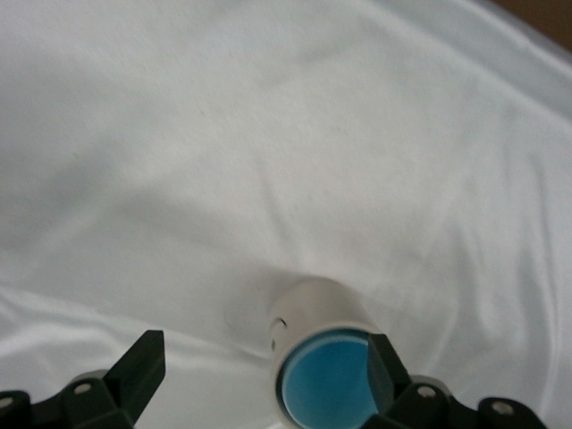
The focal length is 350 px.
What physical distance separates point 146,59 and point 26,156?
4.49 inches

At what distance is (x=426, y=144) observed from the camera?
11.39 inches

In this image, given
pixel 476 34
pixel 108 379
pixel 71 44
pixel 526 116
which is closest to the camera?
pixel 108 379

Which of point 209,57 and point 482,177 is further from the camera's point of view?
point 482,177

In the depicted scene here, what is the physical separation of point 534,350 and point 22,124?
1.639 ft

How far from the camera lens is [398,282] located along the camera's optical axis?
315 millimetres

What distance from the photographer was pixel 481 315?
0.33 metres

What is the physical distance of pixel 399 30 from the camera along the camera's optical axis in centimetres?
26.6

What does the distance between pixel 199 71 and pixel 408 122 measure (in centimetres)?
16.9

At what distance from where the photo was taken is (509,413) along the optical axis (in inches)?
3.64

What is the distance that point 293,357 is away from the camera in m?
0.22

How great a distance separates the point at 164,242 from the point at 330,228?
137mm

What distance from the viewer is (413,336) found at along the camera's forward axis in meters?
0.33

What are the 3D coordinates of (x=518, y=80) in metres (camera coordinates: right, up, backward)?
(0.192, 0.115, -0.287)

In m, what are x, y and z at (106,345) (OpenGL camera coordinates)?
(-0.155, -0.108, -0.292)

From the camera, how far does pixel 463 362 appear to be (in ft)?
1.13

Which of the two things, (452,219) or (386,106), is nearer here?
(386,106)

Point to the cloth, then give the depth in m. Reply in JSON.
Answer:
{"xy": [268, 134], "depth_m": 0.271}
